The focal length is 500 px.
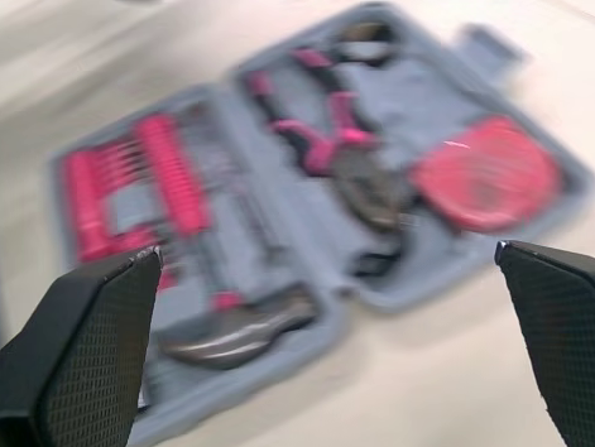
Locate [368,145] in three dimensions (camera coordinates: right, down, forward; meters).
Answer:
(0.037, -0.042, 0.267)

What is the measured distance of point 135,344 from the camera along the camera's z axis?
85 millimetres

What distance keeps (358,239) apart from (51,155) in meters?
0.23

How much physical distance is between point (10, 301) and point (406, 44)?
278 millimetres

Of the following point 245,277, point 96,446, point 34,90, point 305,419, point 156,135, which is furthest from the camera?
point 34,90

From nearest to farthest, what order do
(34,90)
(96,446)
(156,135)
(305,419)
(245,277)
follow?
(96,446), (305,419), (245,277), (156,135), (34,90)

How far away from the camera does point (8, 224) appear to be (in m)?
0.31

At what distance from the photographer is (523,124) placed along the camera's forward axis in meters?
0.25

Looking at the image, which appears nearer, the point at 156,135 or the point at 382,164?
the point at 382,164

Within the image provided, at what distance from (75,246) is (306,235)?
0.13m

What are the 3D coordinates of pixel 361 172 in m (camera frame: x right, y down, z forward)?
(0.033, -0.026, 0.256)

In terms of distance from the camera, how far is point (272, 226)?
0.808 feet

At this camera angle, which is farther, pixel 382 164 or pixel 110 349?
pixel 382 164

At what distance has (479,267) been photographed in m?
0.22

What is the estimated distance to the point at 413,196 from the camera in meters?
0.25

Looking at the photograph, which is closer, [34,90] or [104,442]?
[104,442]

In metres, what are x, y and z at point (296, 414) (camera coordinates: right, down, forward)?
(-0.001, 0.079, 0.208)

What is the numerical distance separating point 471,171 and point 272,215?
0.10m

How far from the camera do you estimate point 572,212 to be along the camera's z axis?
230 mm

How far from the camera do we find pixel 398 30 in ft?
1.04

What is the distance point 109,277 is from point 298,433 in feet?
0.50

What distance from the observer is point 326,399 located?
210mm
